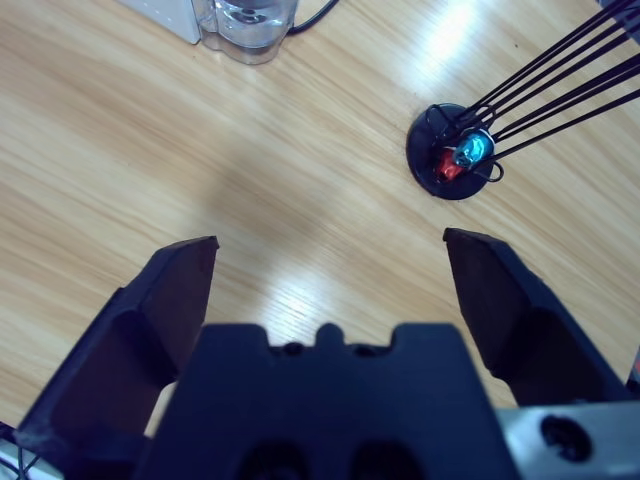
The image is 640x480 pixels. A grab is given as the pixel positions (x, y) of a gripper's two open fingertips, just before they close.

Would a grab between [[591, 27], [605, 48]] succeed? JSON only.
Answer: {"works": false, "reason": "off_balance"}

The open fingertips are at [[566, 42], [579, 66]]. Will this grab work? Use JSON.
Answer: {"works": true}

